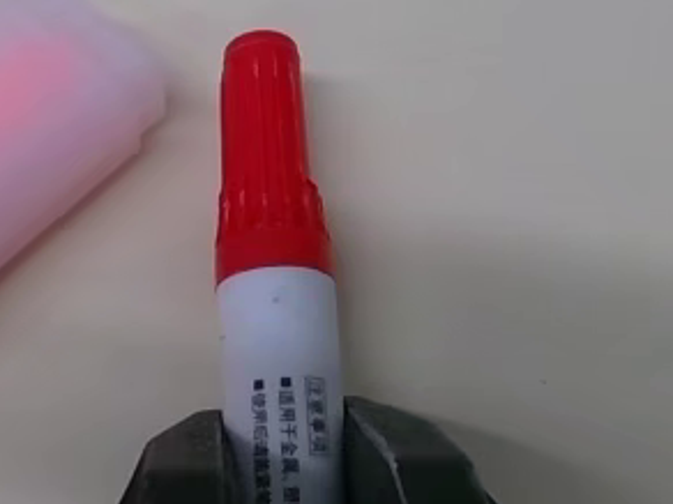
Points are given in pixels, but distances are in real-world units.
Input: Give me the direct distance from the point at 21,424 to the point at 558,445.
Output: 0.063 m
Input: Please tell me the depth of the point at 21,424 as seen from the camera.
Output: 0.102 m
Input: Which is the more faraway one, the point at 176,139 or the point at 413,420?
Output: the point at 176,139
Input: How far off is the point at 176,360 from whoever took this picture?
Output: 0.108 m
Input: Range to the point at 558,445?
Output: 0.109 m
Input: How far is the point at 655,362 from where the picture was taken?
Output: 0.116 m
